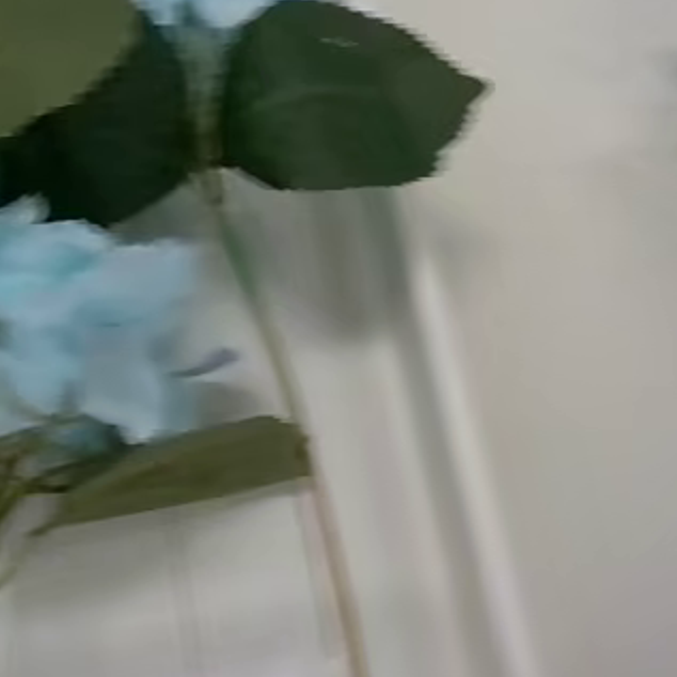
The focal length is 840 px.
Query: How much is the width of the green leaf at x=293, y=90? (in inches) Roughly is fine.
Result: 3 inches
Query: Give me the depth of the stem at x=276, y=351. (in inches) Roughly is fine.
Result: 14 inches
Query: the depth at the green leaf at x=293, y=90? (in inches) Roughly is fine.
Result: 12 inches
